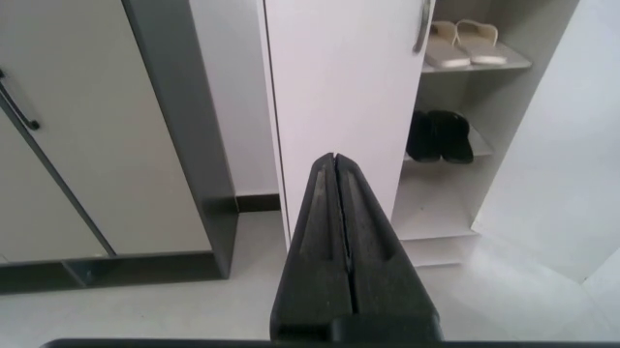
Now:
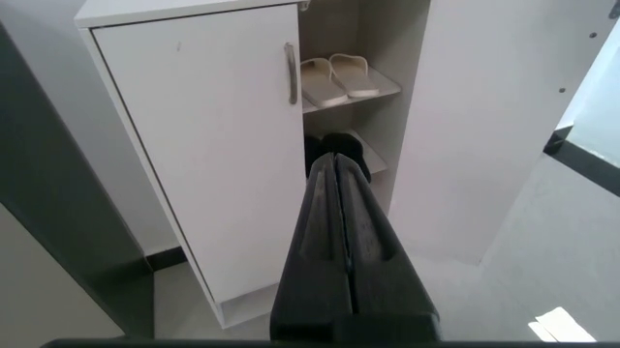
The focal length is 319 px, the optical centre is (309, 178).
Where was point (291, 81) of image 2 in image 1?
[420, 29]
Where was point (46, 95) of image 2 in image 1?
[192, 30]
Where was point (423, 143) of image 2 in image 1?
[546, 126]
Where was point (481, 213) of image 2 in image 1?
[602, 219]
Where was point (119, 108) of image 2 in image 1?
[260, 33]
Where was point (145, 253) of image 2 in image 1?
[236, 193]
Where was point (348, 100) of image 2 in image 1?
[470, 65]
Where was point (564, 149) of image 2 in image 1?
out of view
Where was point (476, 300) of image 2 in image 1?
[567, 322]
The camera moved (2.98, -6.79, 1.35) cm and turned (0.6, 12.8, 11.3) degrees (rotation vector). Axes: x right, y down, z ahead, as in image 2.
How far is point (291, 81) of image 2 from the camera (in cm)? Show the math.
In image 1: (420, 29)
Lens distortion: small
With the camera's turn undone = (420, 29) rotated by (-0.6, -12.8, -11.3) degrees = (316, 28)
Disparity in y = 28 - 81 = -53 px
Pixels from centre = 28 - 178 = -150 px
Depth = (focal length * move down - pixels from centre * move ahead) / disparity = (319 * (-6.79) - (-150) * 1.35) / (-53) = (-2166.01 - (-202.5)) / (-53) = -1963.51 / (-53) = 37.0 cm
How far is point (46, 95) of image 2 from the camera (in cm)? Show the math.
In image 1: (192, 30)
Lens distortion: small
With the camera's turn undone = (192, 30) rotated by (-0.6, -12.8, -11.3) degrees = (72, 52)
Disparity in y = 52 - 95 = -43 px
Pixels from centre = 52 - 178 = -126 px
Depth = (focal length * move down - pixels from centre * move ahead) / disparity = (319 * (-6.79) - (-126) * 1.35) / (-43) = (-2166.01 - (-170.1)) / (-43) = -1995.91 / (-43) = 46.4 cm
